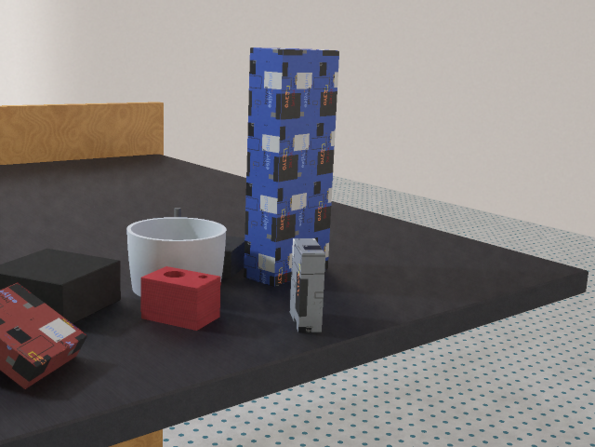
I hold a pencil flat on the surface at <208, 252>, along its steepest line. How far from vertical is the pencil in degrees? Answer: 3 degrees
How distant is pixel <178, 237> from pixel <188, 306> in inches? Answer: 6.7 in
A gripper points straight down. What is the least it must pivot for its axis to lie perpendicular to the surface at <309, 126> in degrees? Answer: 90 degrees
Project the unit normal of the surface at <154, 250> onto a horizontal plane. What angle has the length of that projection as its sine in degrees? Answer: 88 degrees
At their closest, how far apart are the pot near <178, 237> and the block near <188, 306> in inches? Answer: 0.3 in
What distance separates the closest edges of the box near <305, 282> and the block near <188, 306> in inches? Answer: 2.8 in
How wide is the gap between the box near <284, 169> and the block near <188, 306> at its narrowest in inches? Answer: 4.4 in
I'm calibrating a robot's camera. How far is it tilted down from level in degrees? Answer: 13 degrees
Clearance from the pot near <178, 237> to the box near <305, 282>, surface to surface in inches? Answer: 3.4 in
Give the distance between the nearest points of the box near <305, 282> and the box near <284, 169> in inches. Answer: 3.3 in
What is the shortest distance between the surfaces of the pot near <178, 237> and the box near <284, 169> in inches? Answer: 1.2 in
